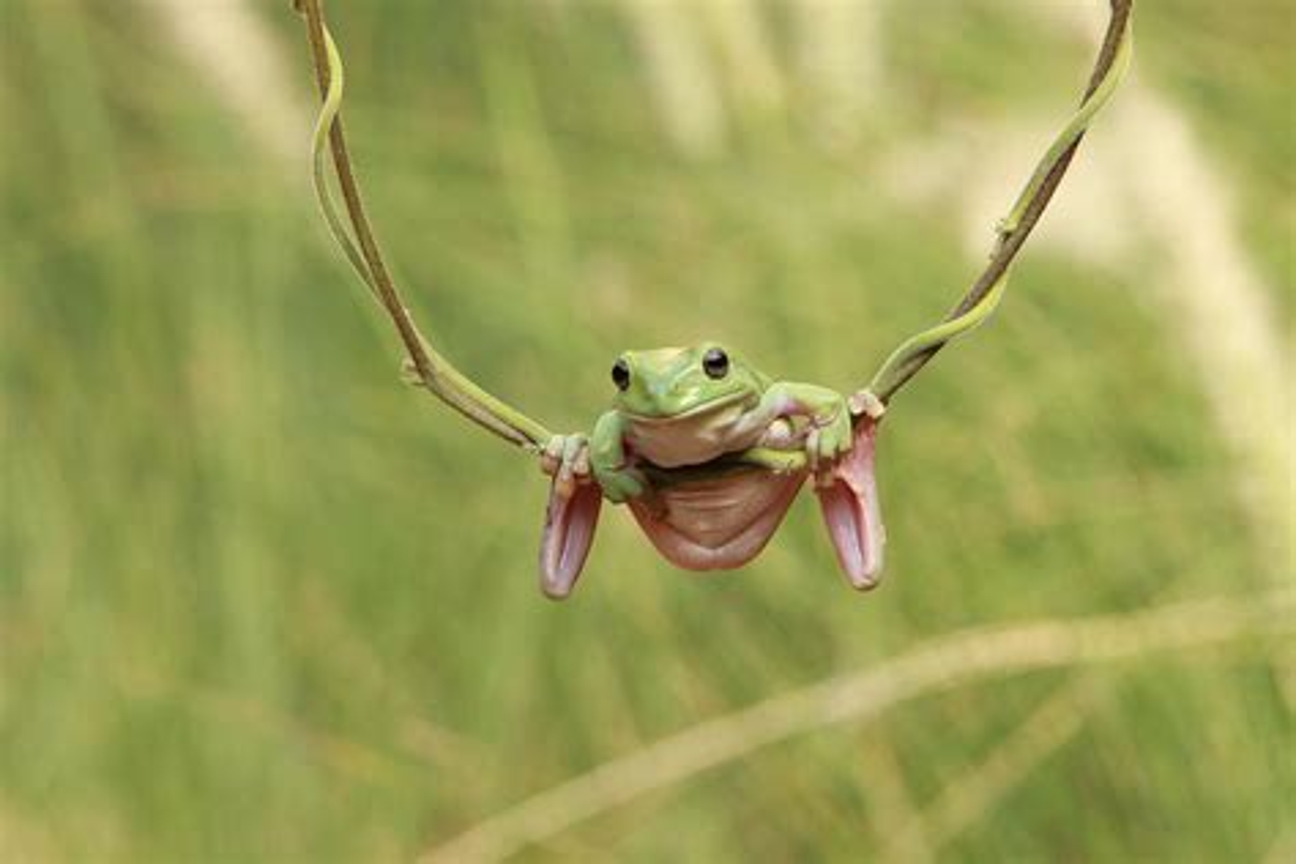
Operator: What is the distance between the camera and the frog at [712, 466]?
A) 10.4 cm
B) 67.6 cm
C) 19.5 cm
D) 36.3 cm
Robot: B
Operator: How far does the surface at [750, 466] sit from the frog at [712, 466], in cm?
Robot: 0.7 cm
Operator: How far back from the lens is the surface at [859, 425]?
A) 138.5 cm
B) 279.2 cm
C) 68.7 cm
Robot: C
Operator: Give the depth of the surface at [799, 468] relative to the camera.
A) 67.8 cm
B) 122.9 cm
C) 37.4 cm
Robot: A
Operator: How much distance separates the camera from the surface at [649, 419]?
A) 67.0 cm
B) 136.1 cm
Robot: A
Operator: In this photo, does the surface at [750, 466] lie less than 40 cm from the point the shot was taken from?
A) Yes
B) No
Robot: B
